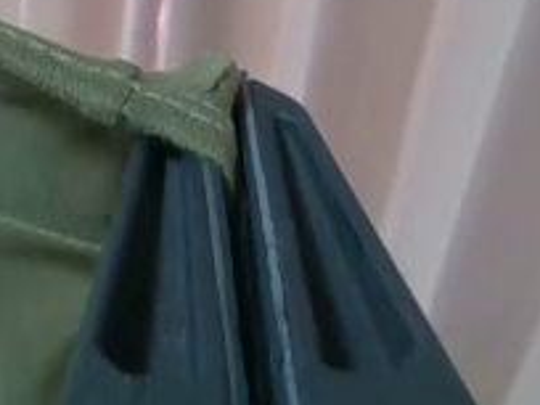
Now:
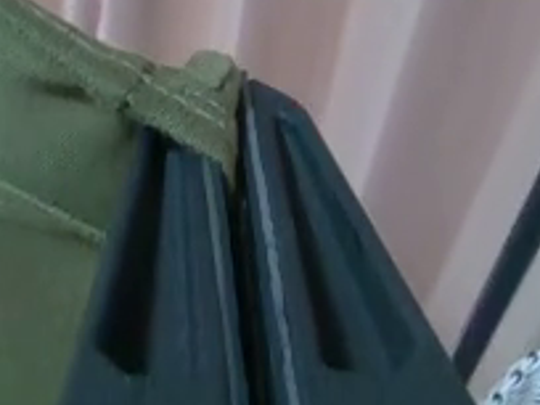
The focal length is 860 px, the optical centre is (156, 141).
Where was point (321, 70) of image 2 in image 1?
[383, 170]
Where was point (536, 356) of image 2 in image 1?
out of view
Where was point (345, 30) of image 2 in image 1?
[411, 122]
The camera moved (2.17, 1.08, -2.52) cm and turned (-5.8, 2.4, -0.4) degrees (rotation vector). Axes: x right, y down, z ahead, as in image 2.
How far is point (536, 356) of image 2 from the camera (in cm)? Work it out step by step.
Same point in image 1: out of view, so can't triangulate
Estimated depth ≈ 71.1 cm
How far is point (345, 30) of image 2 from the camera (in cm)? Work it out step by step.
Same point in image 1: (411, 122)
Lens distortion: small
With the camera's turn undone = (411, 122) rotated by (5.8, -2.4, 0.4) degrees = (374, 37)
Disparity in x = 374 - 345 = 29 px
Pixels from centre = 374 - 156 = 218 px
Depth = (focal length · move right - pixels from centre · move ahead) / disparity = (860 · 2.17 - 218 · (-2.52)) / 29 = (1866.2 - (-549.36)) / 29 = 2415.56 / 29 = 83.3 cm
